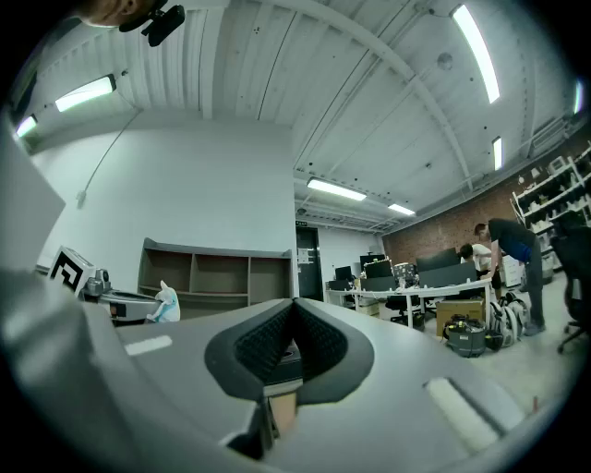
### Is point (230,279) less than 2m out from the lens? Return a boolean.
True

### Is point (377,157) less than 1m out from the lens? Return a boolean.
False

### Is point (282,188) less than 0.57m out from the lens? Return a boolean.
False

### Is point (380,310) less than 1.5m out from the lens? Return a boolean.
False

